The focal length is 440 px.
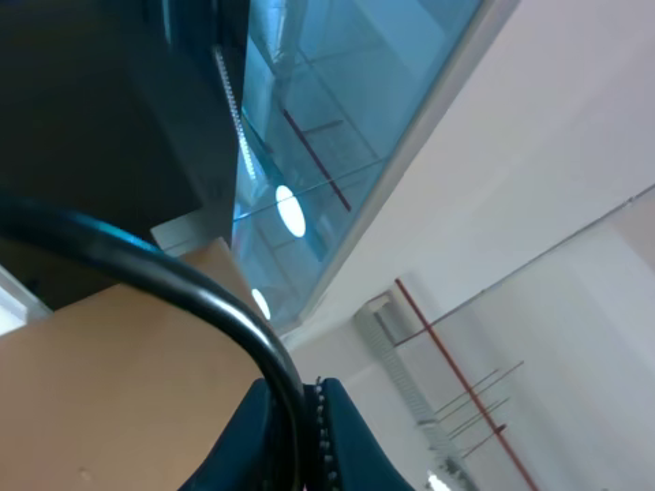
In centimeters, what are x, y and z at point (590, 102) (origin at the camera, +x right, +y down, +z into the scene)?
(89.2, -48.6, 156.2)

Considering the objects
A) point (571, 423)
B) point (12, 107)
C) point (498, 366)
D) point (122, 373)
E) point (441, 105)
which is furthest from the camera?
point (498, 366)

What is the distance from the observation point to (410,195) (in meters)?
1.48

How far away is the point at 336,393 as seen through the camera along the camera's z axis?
0.274ft

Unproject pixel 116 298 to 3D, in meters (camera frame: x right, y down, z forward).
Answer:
(-0.423, 0.105, 0.861)

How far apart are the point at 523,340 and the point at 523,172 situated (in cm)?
103.1

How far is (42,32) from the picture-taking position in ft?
1.43

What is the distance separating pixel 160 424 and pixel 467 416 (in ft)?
9.22

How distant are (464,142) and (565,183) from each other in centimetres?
81.6

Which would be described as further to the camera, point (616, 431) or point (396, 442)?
point (396, 442)

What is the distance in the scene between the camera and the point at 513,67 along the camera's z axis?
101.5cm

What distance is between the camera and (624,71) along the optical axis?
1398 mm

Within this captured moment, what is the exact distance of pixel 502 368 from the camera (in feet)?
9.11

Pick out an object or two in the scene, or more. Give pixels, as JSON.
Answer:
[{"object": "black cable", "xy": [133, 259]}]

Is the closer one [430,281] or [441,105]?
[441,105]

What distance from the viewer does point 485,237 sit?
2470 millimetres

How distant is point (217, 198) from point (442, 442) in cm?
299.6

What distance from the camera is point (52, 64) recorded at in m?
0.47
